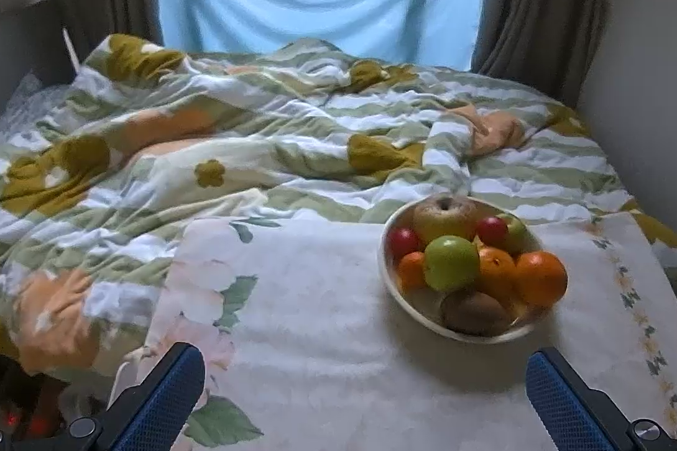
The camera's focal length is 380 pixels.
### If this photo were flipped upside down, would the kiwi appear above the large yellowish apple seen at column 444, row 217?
yes

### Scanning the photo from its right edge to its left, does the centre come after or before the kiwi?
after

